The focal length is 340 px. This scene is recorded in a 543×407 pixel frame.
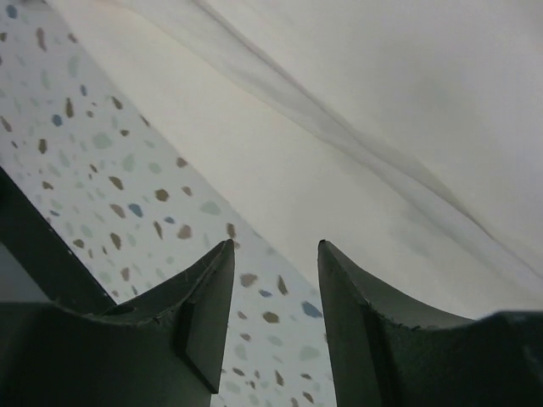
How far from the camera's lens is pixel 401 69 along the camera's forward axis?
0.18 m

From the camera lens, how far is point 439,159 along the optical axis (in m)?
0.19

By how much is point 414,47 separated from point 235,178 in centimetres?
14.7

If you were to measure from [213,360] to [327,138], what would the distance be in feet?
0.50

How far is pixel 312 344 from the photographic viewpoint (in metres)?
0.28

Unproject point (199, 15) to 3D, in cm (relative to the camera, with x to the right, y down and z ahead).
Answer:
(-5.3, -13.1, 22.4)

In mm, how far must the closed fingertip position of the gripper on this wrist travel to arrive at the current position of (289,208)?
99

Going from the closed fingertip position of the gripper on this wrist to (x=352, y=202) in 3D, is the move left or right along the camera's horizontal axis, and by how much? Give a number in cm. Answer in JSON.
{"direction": "right", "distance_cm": 5.1}

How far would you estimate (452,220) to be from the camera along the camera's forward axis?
0.20 metres

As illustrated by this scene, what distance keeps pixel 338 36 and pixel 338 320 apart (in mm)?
161

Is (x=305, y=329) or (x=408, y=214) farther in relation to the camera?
(x=305, y=329)

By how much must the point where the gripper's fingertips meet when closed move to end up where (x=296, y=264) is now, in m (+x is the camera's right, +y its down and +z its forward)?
(0.016, 0.026, 0.111)

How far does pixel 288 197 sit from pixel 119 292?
260mm

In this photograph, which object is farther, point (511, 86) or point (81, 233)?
point (81, 233)

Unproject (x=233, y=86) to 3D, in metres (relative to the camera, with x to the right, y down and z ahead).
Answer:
(-0.031, -0.085, 0.232)

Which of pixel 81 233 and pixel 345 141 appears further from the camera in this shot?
pixel 81 233

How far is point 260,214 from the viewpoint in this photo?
260 millimetres

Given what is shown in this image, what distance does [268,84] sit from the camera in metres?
0.22

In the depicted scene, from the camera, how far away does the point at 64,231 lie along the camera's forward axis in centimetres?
39.1

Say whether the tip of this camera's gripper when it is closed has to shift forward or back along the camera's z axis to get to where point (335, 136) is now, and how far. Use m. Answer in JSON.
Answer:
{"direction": "forward", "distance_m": 0.063}

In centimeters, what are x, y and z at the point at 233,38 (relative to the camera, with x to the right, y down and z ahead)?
(-3.0, -11.3, 22.0)

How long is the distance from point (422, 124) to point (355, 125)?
3.8 cm

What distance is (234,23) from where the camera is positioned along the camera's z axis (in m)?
0.22

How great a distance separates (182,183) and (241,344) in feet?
0.54

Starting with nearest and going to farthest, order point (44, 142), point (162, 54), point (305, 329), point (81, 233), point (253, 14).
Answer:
point (253, 14)
point (162, 54)
point (305, 329)
point (44, 142)
point (81, 233)

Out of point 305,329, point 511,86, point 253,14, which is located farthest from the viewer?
point 305,329

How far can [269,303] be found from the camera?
28.7 cm
